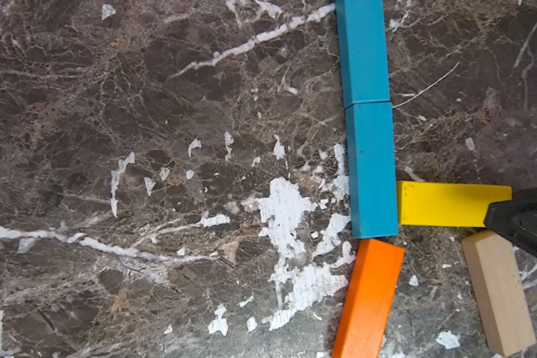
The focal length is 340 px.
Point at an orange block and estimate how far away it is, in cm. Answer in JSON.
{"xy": [378, 262], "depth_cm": 24.5}
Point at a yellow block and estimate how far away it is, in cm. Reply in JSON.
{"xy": [432, 204], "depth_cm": 24.6}
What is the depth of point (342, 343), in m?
0.246
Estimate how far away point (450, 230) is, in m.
0.269
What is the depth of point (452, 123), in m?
0.266
